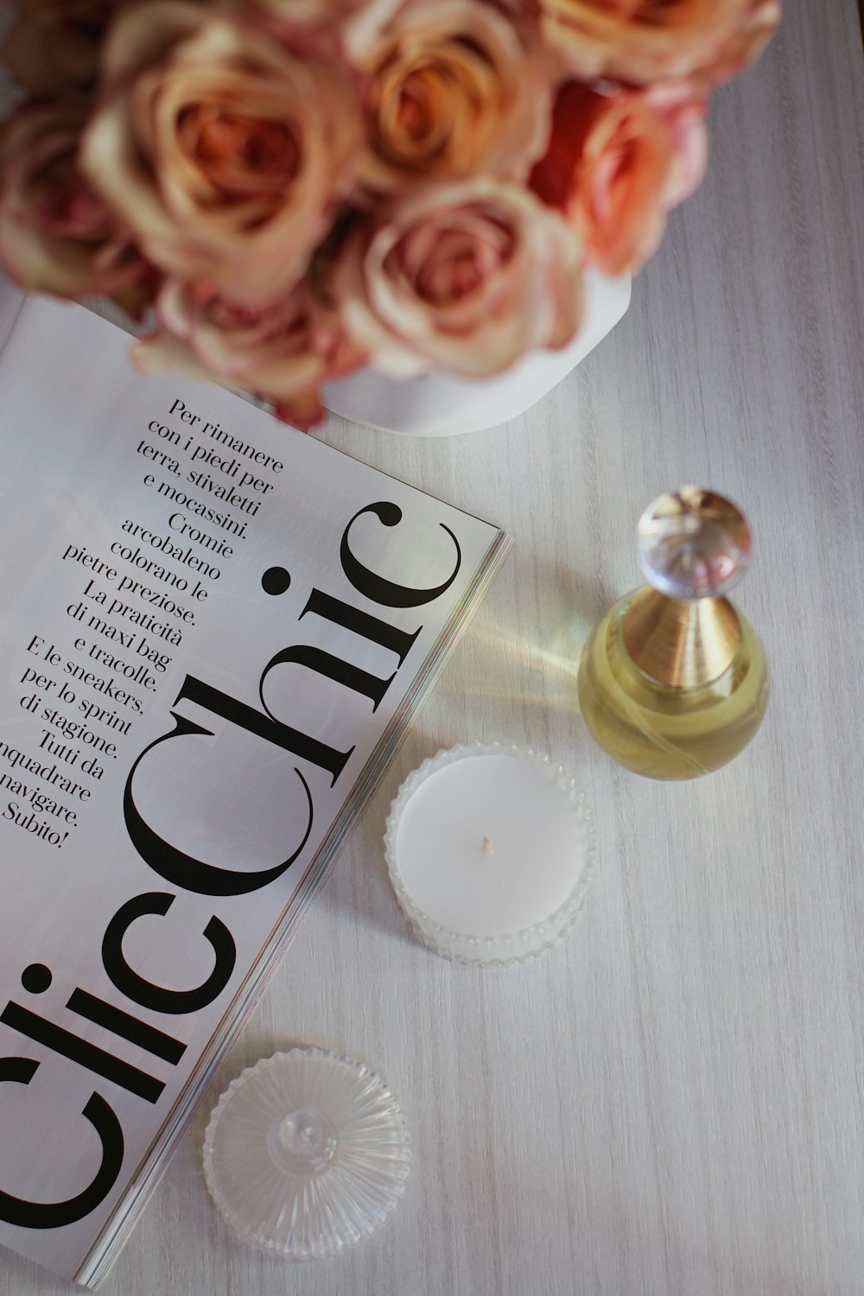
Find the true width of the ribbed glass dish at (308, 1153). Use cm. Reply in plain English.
The span of the ribbed glass dish at (308, 1153) from edge to edge is 7.8cm.

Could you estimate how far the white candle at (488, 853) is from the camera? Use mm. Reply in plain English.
Looking through the camera, the white candle at (488, 853) is about 617mm away.

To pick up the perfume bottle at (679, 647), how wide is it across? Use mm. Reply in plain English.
A gripper closing on the perfume bottle at (679, 647) needs an opening of about 64mm.

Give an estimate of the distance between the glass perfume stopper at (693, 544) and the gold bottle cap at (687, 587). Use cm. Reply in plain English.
The direct distance between the glass perfume stopper at (693, 544) and the gold bottle cap at (687, 587) works out to 1.5cm.

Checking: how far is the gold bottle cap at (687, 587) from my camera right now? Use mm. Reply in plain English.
The distance from the camera to the gold bottle cap at (687, 587) is 543mm.

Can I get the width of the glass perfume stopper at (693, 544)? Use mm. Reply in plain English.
The glass perfume stopper at (693, 544) has a width of 37mm.

